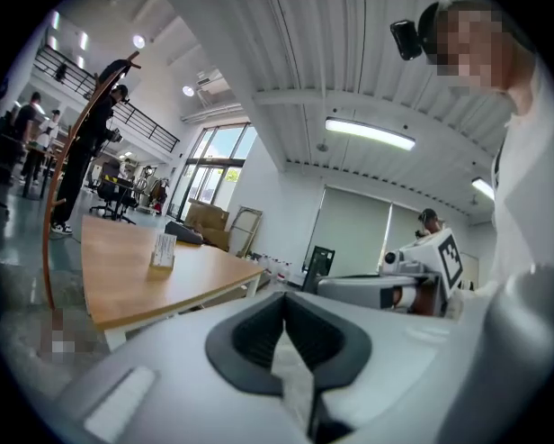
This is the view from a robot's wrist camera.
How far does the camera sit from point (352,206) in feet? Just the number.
9.7
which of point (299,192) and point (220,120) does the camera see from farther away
point (220,120)
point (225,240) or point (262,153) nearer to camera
point (225,240)
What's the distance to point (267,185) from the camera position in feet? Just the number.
11.4
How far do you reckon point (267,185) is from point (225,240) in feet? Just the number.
5.7
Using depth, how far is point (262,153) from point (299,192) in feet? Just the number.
5.5
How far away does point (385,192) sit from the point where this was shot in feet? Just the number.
8.6
